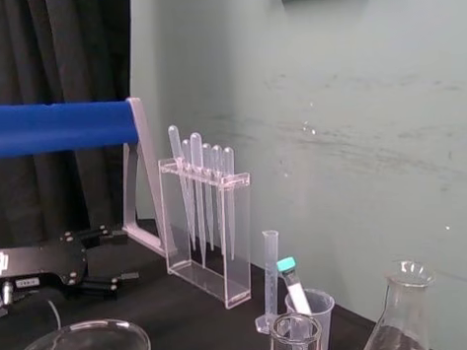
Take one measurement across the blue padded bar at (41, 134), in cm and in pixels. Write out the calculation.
True size ≈ 6.9 cm
Edge pixels: (40, 105), (42, 152)
Apparent size = sqrt((42 - 40)^2 + (152 - 105)^2) = 47 px
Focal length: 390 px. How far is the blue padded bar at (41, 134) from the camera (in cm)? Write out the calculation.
Distance from the camera = focal length * true size / apparent size = 390 * 6.9 / 47 = 57.3 cm
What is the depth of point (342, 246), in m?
0.890
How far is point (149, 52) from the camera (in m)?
1.302
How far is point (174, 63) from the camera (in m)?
1.213
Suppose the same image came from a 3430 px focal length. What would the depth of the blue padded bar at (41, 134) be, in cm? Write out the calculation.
Distance from the camera = focal length * true size / apparent size = 3430 * 6.9 / 47 = 503.6 cm
